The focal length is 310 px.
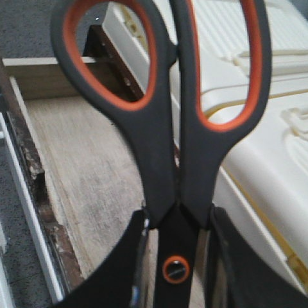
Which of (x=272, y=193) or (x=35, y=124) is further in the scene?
(x=35, y=124)

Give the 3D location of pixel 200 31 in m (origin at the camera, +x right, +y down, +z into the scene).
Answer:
(0.040, -0.105, 0.267)

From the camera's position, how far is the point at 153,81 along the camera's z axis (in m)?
0.109

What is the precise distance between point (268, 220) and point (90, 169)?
0.180 m

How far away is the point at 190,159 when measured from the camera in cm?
11.3

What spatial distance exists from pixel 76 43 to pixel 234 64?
7.22 inches

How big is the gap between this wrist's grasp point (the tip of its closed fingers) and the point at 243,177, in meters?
0.100

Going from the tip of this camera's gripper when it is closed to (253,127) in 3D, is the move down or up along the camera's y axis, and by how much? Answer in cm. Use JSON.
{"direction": "up", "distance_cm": 3.9}

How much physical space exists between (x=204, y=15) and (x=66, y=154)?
18.7cm

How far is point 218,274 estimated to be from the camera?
0.088 m

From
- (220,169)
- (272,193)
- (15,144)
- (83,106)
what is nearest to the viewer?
(272,193)

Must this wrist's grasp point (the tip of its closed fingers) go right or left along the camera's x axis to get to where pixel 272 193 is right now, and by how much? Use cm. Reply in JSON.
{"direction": "right", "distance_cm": 6.4}

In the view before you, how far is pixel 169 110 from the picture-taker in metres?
0.111

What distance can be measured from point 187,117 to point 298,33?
0.299m

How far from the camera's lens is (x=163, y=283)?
0.113 metres

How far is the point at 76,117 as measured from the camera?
0.346 meters

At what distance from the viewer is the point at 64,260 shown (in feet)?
0.622

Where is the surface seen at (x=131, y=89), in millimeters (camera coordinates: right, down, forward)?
(-20, -58, 282)

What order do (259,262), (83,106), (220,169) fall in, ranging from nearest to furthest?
(259,262), (220,169), (83,106)

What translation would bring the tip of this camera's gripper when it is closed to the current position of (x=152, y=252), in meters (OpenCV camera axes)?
(-0.008, 0.008, 0.002)

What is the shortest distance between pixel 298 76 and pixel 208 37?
9.6 cm

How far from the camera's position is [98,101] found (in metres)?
0.108

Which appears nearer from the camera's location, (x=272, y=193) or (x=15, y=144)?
(x=272, y=193)

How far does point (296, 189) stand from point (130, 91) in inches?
6.54

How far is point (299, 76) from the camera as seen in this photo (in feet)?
0.956

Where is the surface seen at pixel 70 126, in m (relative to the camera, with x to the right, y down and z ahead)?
(-0.087, -0.029, 0.336)

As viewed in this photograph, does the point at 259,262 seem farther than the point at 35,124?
No
